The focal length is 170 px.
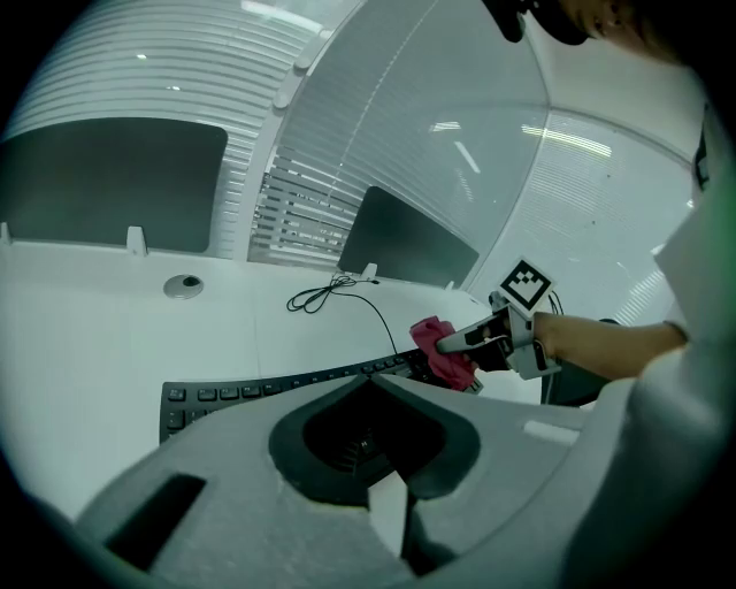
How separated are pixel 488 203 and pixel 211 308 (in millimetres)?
1087

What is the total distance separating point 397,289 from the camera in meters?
0.582

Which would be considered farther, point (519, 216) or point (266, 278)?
point (519, 216)

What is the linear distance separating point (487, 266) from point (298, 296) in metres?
1.174

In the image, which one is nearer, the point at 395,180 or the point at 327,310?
the point at 327,310

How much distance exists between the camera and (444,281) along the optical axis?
2.699ft

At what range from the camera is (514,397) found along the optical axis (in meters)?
0.299

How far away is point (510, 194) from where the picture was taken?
792 mm

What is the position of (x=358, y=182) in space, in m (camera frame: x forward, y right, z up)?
(0.396, -0.026, 0.276)

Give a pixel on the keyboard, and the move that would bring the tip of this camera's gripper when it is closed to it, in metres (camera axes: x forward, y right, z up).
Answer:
(243, 392), offset (0.013, -0.121, -0.038)

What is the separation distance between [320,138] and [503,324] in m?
0.488

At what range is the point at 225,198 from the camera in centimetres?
26.3

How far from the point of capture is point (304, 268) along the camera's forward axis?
1.446 feet

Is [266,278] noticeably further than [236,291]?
Yes

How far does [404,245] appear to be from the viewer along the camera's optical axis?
0.539m

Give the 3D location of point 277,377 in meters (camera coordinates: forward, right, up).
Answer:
(0.153, -0.092, -0.087)

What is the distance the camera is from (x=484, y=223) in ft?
2.612

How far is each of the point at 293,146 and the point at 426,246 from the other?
50.2cm

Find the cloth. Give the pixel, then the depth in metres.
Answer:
[447, 367], 0.252 metres
